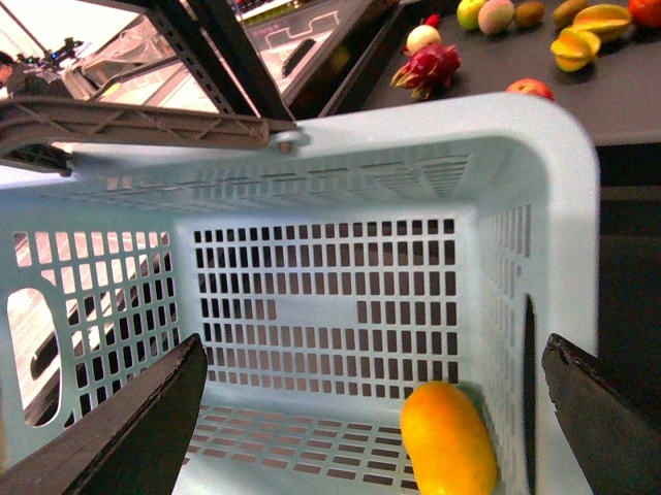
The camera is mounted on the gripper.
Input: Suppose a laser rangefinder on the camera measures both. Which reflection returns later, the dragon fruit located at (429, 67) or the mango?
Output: the dragon fruit
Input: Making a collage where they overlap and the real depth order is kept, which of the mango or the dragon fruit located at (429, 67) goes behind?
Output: the dragon fruit
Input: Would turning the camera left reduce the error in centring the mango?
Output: no
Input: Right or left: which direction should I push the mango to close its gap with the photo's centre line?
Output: left
